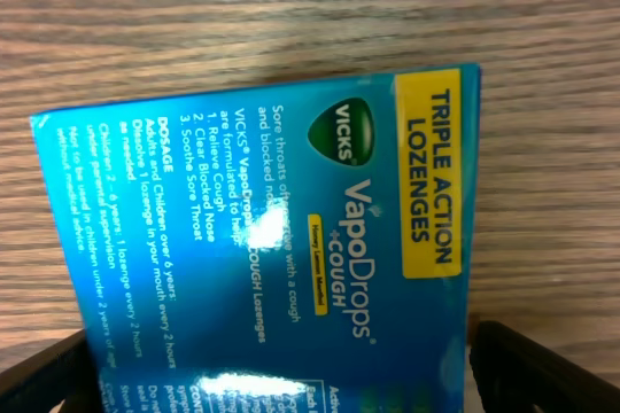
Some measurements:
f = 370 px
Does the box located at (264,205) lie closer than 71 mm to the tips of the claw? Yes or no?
Yes.
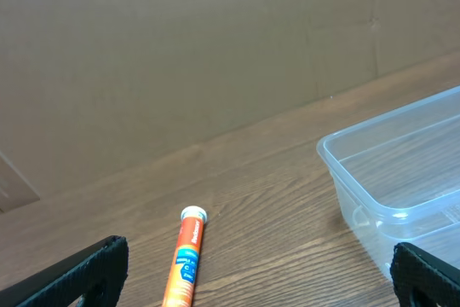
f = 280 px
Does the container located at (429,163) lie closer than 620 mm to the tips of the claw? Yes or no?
Yes.
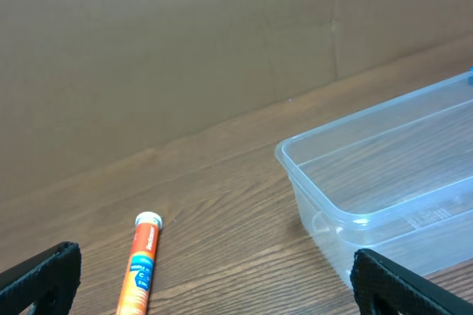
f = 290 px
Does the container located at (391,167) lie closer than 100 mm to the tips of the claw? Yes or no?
No.
